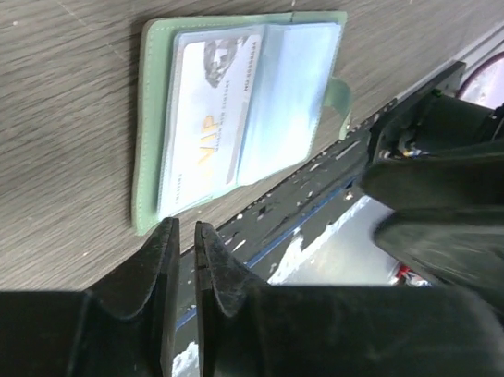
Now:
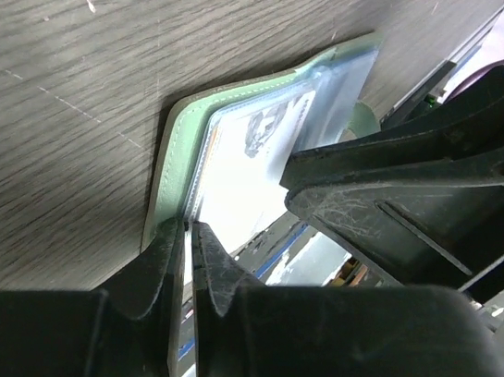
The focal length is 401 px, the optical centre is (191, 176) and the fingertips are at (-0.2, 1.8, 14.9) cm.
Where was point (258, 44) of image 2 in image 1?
out of view
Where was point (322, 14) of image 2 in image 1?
out of view
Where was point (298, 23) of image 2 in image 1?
out of view
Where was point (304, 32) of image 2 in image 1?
out of view
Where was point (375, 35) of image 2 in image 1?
[340, 12]
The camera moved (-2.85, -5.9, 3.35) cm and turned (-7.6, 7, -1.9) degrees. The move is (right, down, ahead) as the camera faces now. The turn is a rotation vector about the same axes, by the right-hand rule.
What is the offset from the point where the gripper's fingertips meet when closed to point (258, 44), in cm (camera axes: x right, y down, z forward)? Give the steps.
In image 1: out of view, so can't triangulate
Estimated depth ≈ 13.0 cm
Right of the camera = (x - centre x) * depth / focal length = (258 - 191) * 13.0 / 401 = 2.2 cm
Down from the camera = (y - centre y) * depth / focal length = (44 - 176) * 13.0 / 401 = -4.3 cm
Offset = (right, down, depth) - fingertips = (2.2, -4.3, 13.0) - (-0.2, 1.8, 14.9) = (2.4, -6.1, -1.9) cm
Is that point where the fingertips would close? no
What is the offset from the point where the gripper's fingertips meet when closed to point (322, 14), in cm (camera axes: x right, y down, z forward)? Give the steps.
In image 1: out of view, so can't triangulate
Estimated depth ≈ 15.2 cm
Right of the camera = (x - centre x) * depth / focal length = (322 - 191) * 15.2 / 401 = 5.0 cm
Down from the camera = (y - centre y) * depth / focal length = (14 - 176) * 15.2 / 401 = -6.1 cm
Offset = (right, down, depth) - fingertips = (5.0, -6.1, 15.2) - (-0.2, 1.8, 14.9) = (5.2, -7.9, 0.3) cm
Is that point where the fingertips would close? no
